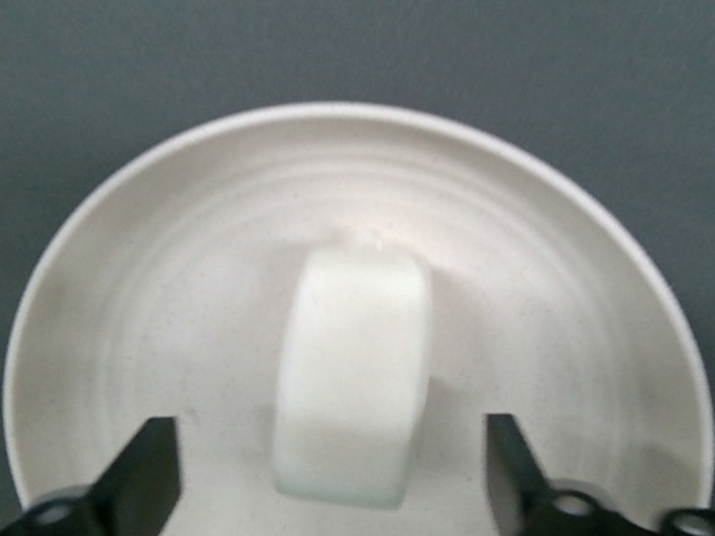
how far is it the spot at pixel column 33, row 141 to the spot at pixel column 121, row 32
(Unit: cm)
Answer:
That's roughly 4.6 centimetres.
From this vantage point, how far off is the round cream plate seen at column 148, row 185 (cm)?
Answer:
16.6 centimetres, roughly.
